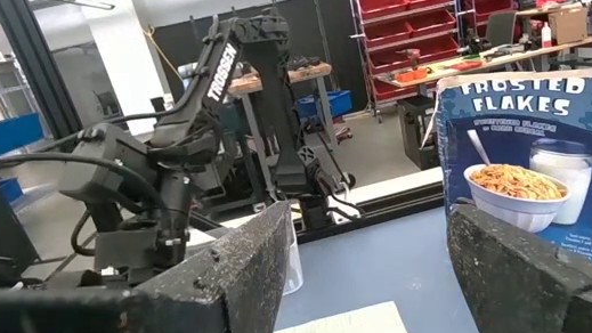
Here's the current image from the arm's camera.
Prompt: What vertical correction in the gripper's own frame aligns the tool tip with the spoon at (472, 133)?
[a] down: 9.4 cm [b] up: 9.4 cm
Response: a

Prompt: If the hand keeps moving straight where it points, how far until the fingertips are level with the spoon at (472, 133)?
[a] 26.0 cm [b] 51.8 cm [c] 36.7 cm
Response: c

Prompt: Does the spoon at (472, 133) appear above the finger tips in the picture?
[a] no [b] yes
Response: b

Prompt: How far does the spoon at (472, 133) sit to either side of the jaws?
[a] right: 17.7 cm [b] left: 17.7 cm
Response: a

